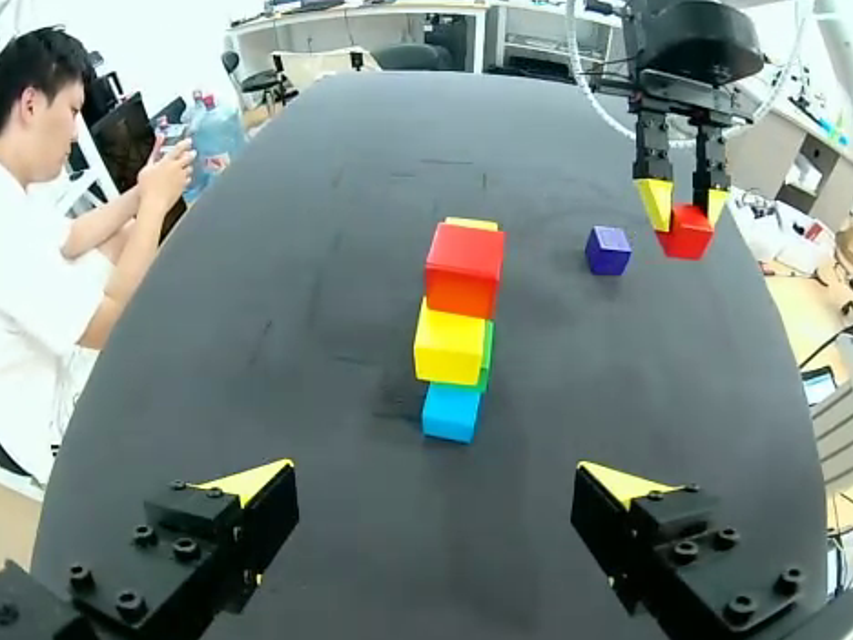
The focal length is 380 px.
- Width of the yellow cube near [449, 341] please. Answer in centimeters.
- 3.1 centimeters
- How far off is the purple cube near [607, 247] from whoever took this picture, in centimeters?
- 29.0 centimeters
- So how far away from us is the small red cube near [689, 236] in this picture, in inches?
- 8.3 inches
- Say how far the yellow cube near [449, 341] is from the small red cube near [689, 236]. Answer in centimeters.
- 18.4 centimeters
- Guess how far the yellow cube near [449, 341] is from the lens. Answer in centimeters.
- 17.0 centimeters
